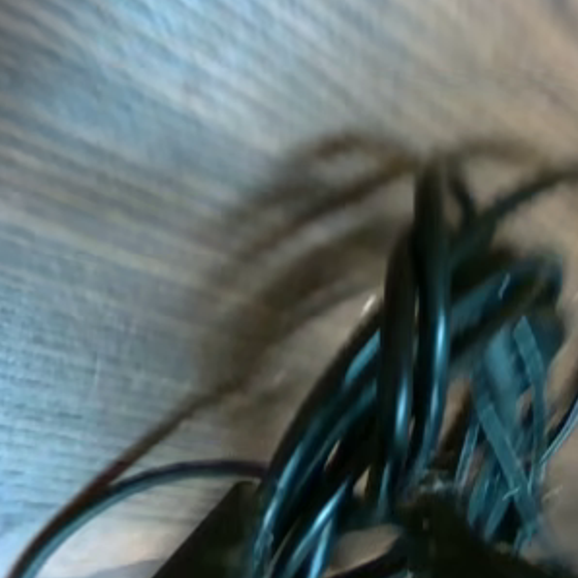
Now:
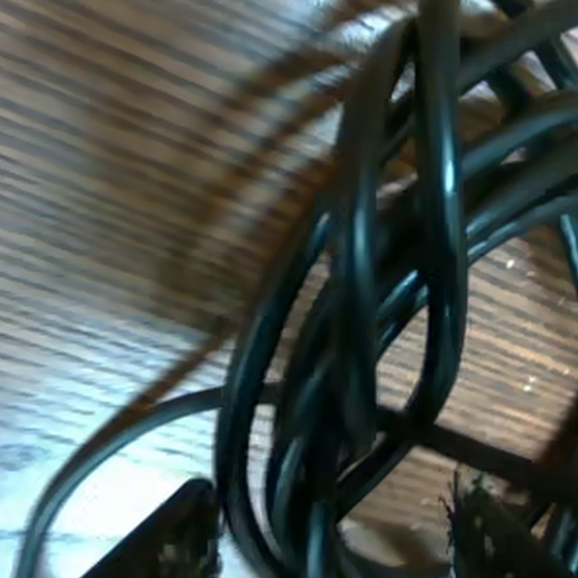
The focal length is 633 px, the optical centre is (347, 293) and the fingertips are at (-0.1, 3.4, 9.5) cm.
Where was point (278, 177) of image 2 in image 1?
[253, 282]
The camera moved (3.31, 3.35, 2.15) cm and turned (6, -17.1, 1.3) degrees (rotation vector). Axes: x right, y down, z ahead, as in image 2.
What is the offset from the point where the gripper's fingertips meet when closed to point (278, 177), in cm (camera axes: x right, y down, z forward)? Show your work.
In image 1: (253, 282)
Lens distortion: small
Without the rotation = (253, 282) rotated by (-6, 17.1, -1.3) degrees = (444, 349)
Shift in y = 349 - 177 = 172 px
Pixels from centre = 349 - 293 = 56 px
Depth = (focal length * move down - pixels from centre * move ahead) / shift = (633 * 3.35 - 56 * 2.15) / 172 = (2120.55 - 120.4) / 172 = 2000.15 / 172 = 11.6 cm
Right of the camera = (x - centre x) * depth / focal length = (278 - 347) * 11.6 / 633 = -1.3 cm
Down from the camera = (y - centre y) * depth / focal length = (177 - 293) * 11.6 / 633 = -2.1 cm
From the fingertips = (right, down, depth) - fingertips = (-1.3, -2.1, 11.6) - (-0.1, 3.4, 9.5) = (-1.2, -5.5, 2.1) cm
Would closing now pinch that exact spot? no
